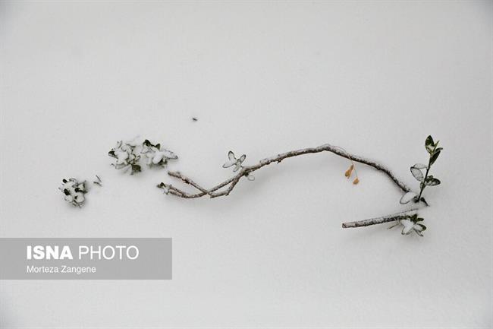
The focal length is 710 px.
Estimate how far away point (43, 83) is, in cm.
179.4
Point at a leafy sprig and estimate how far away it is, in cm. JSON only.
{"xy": [425, 175], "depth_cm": 157.7}
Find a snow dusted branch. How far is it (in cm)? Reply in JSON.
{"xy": [399, 218], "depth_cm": 155.3}
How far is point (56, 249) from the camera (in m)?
1.678
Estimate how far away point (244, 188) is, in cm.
164.3
